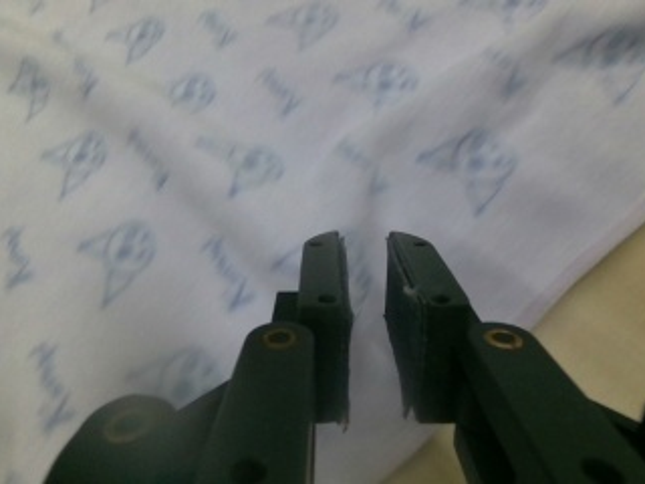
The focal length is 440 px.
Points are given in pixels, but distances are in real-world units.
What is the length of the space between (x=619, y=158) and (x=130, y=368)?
150 millimetres

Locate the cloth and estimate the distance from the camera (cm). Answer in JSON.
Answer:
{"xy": [152, 202], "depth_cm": 15.6}

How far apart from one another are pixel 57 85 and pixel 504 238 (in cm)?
19.6

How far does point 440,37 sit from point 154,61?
122 millimetres

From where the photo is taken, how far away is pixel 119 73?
19.0 centimetres

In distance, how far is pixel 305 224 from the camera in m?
0.13

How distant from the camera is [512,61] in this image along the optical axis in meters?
0.14

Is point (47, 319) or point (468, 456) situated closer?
point (468, 456)

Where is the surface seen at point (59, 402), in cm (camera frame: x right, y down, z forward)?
(-7.1, 4.3, 11.8)

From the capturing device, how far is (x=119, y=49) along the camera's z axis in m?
0.20

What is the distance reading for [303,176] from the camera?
0.472 feet

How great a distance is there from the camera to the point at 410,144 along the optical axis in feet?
0.45

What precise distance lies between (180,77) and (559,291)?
16.5cm

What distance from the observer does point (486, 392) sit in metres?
0.06

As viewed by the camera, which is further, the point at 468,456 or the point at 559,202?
the point at 559,202

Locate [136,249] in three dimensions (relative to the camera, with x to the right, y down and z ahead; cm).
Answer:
(-6.1, 0.2, 14.4)

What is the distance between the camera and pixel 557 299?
0.10 metres

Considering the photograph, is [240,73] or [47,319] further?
[240,73]
